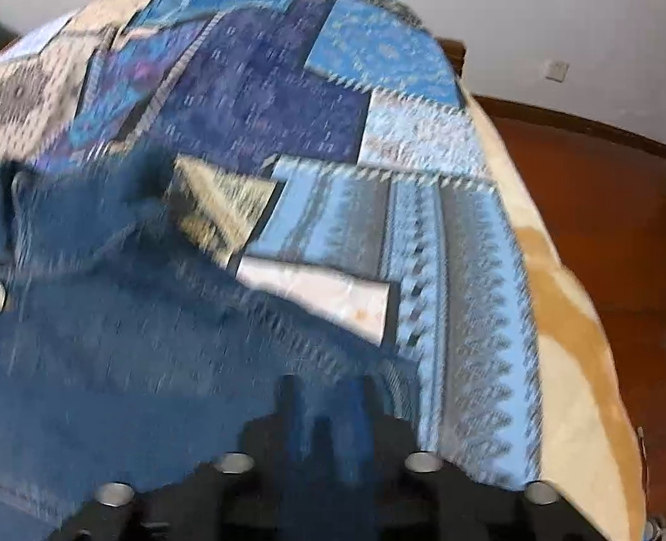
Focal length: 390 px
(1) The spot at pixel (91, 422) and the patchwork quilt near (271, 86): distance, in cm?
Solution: The real-world distance between the spot at pixel (91, 422) and the patchwork quilt near (271, 86) is approximately 35.7 centimeters.
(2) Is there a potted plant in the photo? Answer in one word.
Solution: No
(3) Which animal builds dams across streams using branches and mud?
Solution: The beaver builds dams from branches and mud.
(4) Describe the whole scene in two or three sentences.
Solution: A blue denim garment lies on a patchwork cover in blue, purple and cream patterns, with cream and tan fabric along the right edge. Beyond it are a reddish-brown floor and a pale wall with a small white outlet plate. The dark gripper shows at the bottom of the view.
